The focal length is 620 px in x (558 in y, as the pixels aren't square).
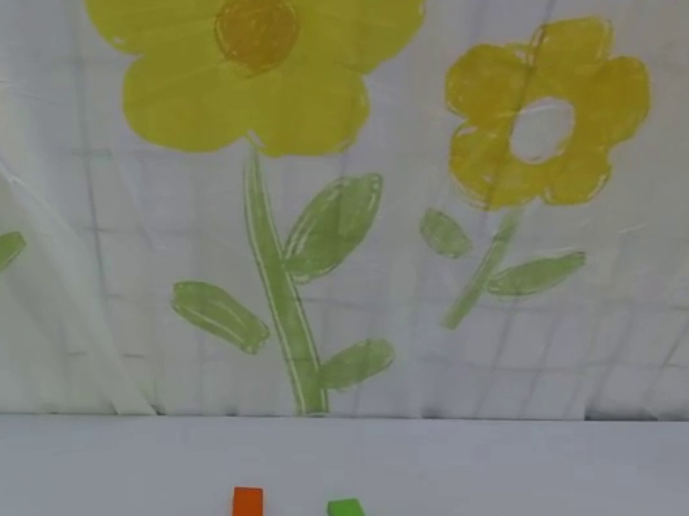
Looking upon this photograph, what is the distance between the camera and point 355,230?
619 mm

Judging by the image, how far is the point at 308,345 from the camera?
0.686 meters

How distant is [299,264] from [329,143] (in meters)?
0.137

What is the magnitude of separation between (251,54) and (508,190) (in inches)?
10.93

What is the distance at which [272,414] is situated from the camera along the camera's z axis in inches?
28.30

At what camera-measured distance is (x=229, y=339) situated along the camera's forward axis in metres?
0.657

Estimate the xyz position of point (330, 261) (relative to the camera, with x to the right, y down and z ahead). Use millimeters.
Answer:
(-15, 4, 635)

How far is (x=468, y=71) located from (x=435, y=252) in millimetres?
189

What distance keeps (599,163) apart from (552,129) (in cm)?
6.4

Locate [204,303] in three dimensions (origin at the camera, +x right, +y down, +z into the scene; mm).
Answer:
(-144, 51, 631)

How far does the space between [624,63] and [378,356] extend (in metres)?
0.363

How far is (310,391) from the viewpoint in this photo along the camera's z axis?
0.715 metres

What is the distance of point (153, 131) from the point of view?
21.39 inches

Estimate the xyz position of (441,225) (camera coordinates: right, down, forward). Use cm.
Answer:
(9.3, -3.4, 65.5)

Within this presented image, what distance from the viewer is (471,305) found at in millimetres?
688

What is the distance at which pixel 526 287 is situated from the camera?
2.237ft

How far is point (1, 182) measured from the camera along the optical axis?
520 mm
